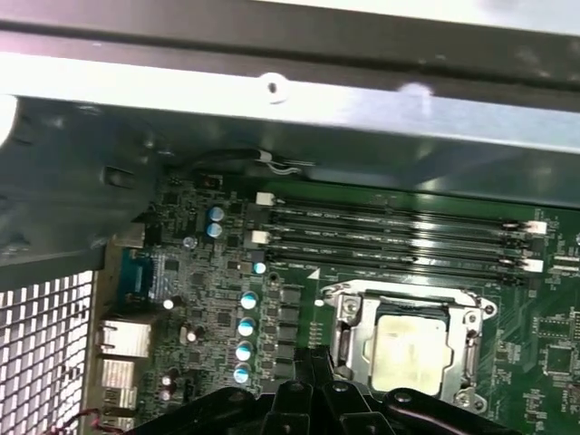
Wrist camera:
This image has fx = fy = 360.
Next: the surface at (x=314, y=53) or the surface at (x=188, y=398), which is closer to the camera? the surface at (x=314, y=53)
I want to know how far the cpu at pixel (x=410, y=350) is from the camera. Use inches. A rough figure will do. 8in
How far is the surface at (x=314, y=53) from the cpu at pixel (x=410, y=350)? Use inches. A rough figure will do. 7in
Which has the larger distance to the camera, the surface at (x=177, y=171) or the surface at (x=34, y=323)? the surface at (x=177, y=171)
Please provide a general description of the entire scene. The photograph looks into an open metal computer case containing a green circuit board with a processor socket, long dark memory slots and numerous small components. A perforated metal panel is at the lower left, and the dark parts of a gripper extend into view along the bottom edge.
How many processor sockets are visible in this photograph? One processor socket.
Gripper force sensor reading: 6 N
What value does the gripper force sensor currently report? 6 N.
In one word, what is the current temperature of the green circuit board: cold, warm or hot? Indeterminable; a photograph cannot show the temperature of the board.
